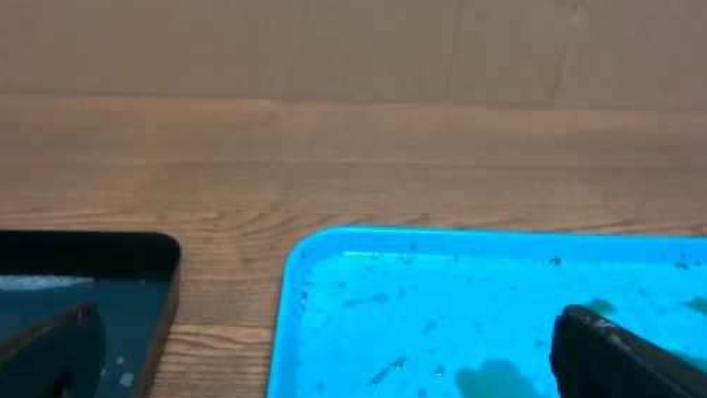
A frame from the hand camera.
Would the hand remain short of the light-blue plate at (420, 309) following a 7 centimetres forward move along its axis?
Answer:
Yes.
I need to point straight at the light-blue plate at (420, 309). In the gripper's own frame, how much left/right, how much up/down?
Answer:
6.2 centimetres right; 14.9 centimetres down.
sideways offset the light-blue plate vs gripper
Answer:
6.2 centimetres right.
